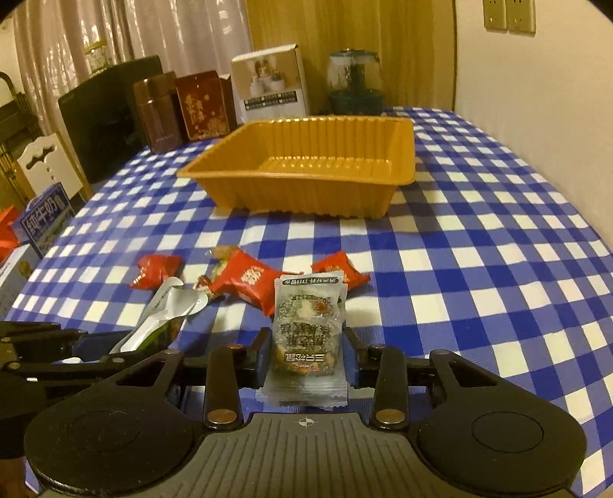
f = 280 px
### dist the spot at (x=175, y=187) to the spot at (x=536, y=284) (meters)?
0.52 meters

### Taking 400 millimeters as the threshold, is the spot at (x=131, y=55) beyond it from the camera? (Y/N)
Y

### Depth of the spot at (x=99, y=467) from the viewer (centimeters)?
3 centimeters

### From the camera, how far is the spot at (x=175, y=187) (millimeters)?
440 millimeters

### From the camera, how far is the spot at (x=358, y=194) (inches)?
11 inches

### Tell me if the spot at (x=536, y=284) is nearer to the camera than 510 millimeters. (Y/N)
Y

